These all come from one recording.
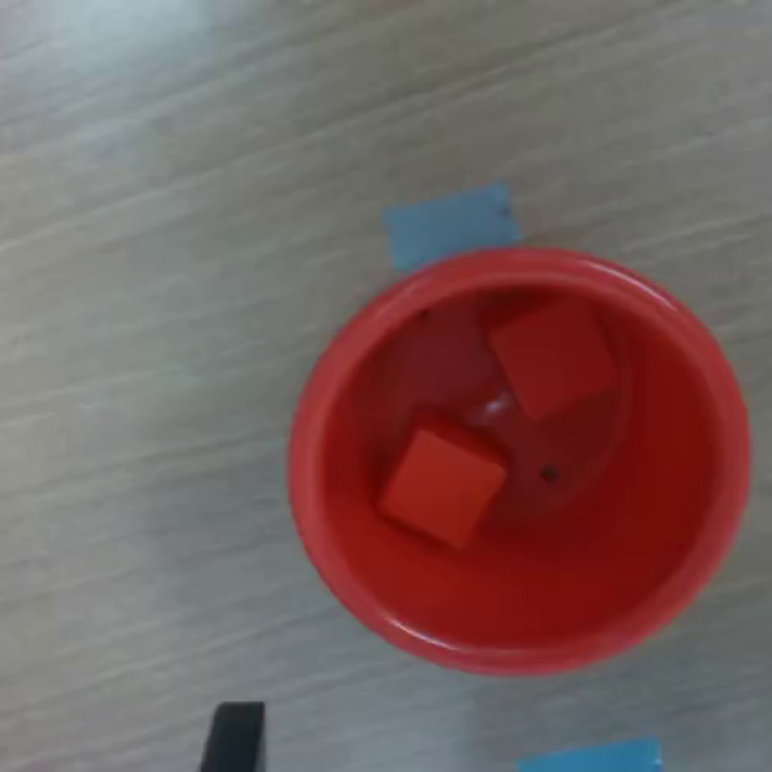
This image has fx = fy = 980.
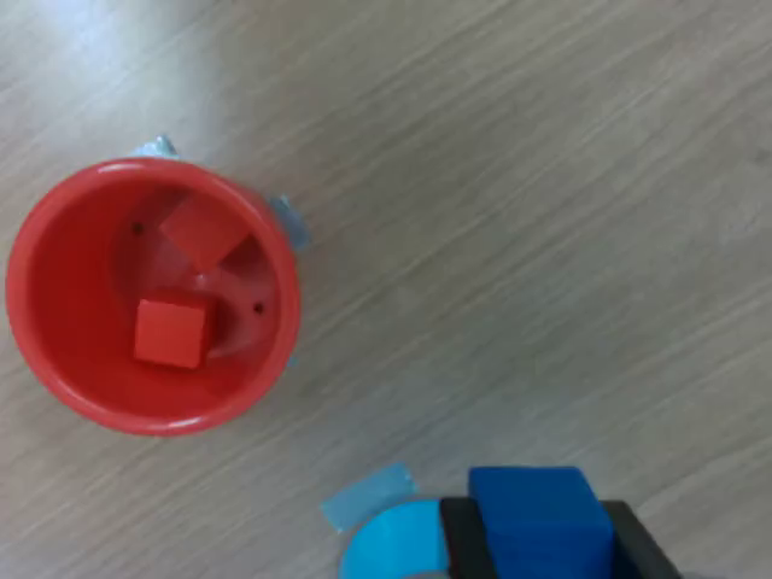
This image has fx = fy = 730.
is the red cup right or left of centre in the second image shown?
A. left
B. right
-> A. left
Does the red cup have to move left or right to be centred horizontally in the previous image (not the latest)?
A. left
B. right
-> A. left
